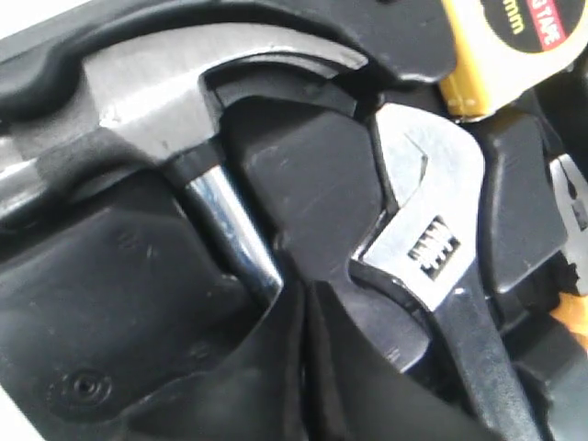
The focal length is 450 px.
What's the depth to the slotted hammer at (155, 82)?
About 10.2 centimetres.
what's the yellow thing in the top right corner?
it's a tape measure.
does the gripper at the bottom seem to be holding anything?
no, it doesn't look like it's holding anything.
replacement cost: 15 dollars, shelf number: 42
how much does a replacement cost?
a replacement costs 15 dollars.
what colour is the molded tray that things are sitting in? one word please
black
